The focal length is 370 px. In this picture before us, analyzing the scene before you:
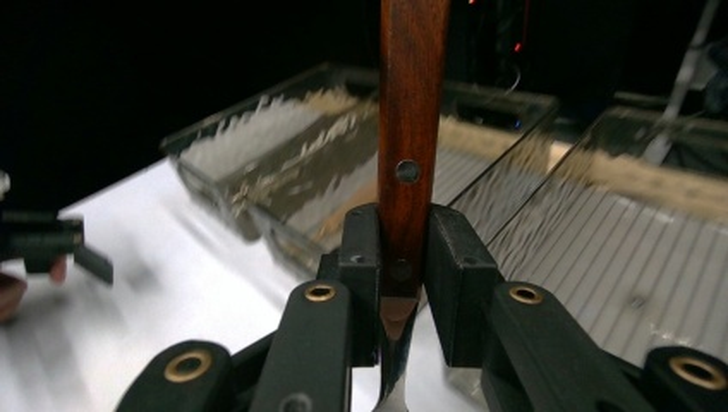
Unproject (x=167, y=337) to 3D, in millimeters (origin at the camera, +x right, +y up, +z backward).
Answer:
(-163, -109, -309)

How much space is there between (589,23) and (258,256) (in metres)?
1.471

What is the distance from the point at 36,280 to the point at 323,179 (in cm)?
32.8

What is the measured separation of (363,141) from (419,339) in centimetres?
24.1

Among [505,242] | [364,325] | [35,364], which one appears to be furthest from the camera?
[35,364]

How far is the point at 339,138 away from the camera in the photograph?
417mm

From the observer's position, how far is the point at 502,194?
0.317 m

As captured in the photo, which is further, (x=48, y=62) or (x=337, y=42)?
(x=337, y=42)

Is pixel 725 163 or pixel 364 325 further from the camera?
pixel 725 163

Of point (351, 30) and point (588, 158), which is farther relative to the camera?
point (351, 30)

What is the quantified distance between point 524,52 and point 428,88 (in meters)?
1.864

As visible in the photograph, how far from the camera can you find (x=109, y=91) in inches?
24.72

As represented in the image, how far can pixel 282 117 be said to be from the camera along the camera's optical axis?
0.530m

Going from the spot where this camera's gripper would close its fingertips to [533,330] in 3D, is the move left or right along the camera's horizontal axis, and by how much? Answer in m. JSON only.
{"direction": "right", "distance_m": 0.017}

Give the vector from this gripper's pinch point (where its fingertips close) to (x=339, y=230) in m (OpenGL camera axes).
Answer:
(-0.033, -0.018, -0.259)

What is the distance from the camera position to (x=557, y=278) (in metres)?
0.283

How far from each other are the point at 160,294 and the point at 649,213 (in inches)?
17.48

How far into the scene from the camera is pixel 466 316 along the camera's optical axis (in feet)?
0.230

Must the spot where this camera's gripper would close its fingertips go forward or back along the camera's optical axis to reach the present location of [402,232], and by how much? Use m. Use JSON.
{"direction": "back", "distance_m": 0.025}

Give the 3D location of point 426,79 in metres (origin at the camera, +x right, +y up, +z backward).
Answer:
(0.013, 0.027, -0.078)

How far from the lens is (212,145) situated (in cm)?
47.0

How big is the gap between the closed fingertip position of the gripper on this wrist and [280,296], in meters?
0.233

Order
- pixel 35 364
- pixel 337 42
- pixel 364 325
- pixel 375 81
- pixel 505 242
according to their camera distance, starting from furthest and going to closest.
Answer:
pixel 337 42 > pixel 375 81 > pixel 35 364 > pixel 505 242 > pixel 364 325

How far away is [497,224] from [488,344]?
0.279 meters

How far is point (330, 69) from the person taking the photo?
21.58 inches

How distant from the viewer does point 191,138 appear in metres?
0.449

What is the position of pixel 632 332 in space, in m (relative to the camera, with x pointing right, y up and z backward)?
(0.176, -0.082, -0.242)
